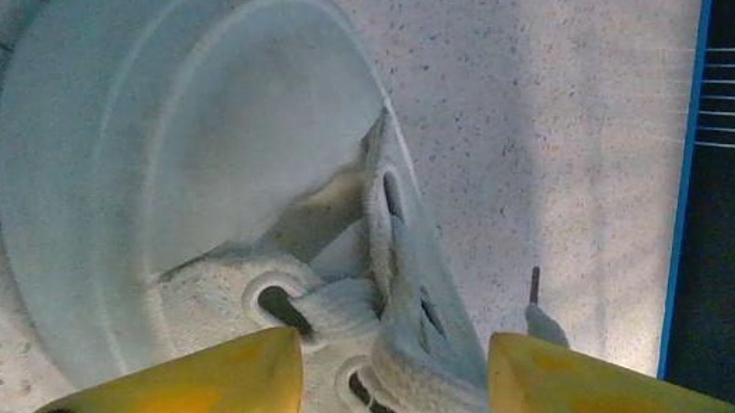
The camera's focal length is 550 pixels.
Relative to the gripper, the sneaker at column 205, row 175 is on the left.
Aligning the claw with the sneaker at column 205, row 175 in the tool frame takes 0.036 m left and 0.024 m up.
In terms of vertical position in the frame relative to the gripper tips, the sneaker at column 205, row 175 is further up.
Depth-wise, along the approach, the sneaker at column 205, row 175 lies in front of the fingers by 0.022 m.
